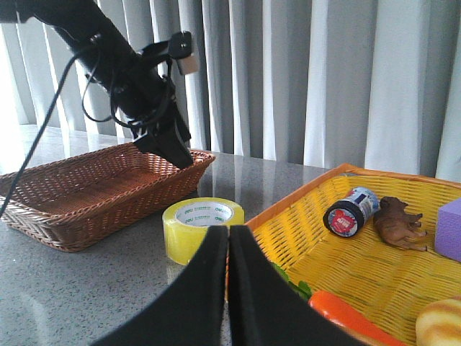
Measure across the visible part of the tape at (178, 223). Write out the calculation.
Real span ≈ 11.3 cm
Edge pixels: (165, 244), (227, 200)
Span in the image = √((227 − 165)² + (244 − 200)²) = 76 px
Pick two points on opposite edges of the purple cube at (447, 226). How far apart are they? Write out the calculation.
Real span ≈ 6.5 cm
Edge pixels: (447, 203), (447, 256)
Span in the image = 256 − 203 = 53 px
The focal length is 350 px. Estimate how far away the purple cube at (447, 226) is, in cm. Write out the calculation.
Distance from the camera = focal length × real span / span in the image = 350 × 6.5 / 53 = 42.9 cm
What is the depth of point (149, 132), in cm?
41.9
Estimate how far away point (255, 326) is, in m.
0.06
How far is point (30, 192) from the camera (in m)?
0.62
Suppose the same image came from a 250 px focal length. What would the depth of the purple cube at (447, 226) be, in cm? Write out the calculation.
Distance from the camera = focal length × real span / span in the image = 250 × 6.5 / 53 = 30.7 cm
